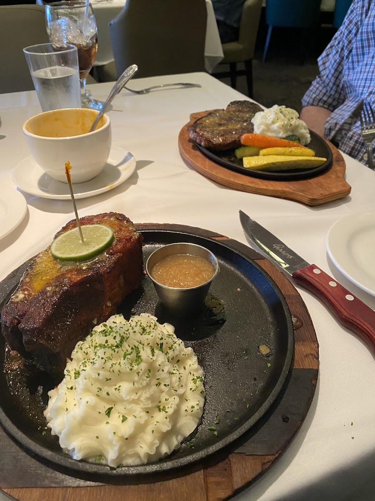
Give me the depth of the yellow squash slice @ (281,163). Report lengths in millimetres. Answer in JSON.
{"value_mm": 659}

Judging by the image, how wide do you think the white soup cup @ (69,142) is (millimetres)? Answer in JSON.
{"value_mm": 107}

how wide would u say the mashed potato @ (127,393) is
Report lengths in millimetres. Answer in JSON.
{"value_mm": 113}

In terms of depth, which comes first from the camera: the mashed potato @ (127,393) or the wooden toothpick @ (72,197)? Answer in JSON.
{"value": "mashed potato"}

